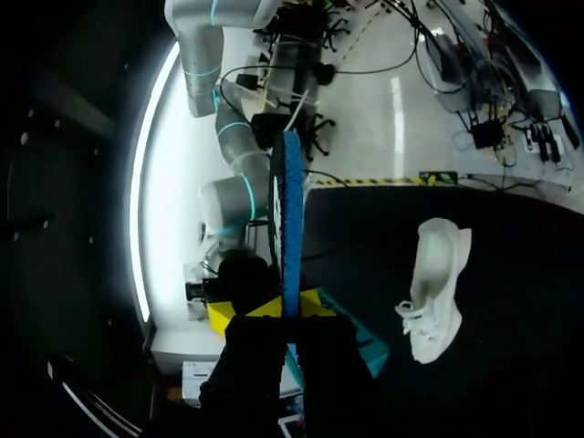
Give me the depth of the spot at (x=332, y=213).
0.693 m
What depth does the camera see the spot at (x=408, y=324) at?
0.285 m
What is the direct line distance between the spot at (x=443, y=132) and the spot at (x=400, y=81)?
0.658 m
